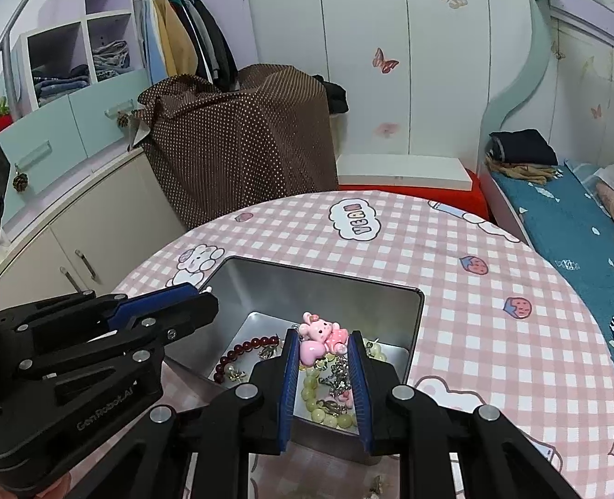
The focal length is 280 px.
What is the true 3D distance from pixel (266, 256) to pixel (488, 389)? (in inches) 10.0 in
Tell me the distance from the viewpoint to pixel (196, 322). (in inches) 5.5 in
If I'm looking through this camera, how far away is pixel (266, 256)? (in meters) 0.316 m
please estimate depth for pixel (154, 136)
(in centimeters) 79.7 cm
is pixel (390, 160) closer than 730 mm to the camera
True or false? False
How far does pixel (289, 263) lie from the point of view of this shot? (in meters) 0.301 m
